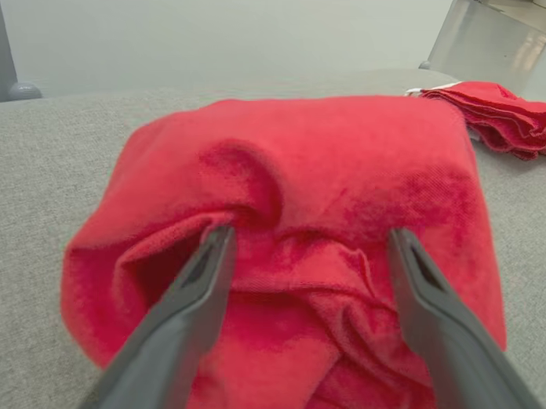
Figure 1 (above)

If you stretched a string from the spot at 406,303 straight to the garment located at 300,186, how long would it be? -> 38 mm
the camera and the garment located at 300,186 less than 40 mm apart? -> nope
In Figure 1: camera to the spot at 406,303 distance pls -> 83 mm
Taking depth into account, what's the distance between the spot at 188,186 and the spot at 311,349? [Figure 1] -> 53 mm
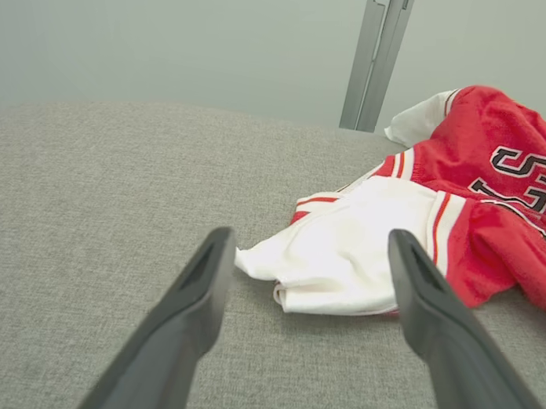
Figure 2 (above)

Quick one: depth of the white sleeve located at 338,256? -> 206 mm
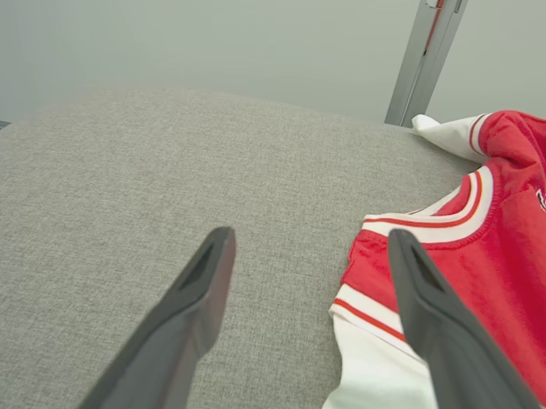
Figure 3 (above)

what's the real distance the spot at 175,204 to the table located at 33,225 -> 86 mm
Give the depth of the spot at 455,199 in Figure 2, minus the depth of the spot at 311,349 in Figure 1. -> 136 mm
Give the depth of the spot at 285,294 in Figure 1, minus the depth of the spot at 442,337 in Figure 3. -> 34 mm
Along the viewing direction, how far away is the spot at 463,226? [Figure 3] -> 256 mm
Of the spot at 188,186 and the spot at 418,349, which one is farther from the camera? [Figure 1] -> the spot at 188,186
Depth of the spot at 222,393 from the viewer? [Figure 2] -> 171 mm
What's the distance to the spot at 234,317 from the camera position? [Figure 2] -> 202 mm
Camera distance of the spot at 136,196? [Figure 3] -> 273 mm
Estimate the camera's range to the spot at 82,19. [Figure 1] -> 564 mm
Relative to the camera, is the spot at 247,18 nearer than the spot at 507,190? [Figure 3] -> nope
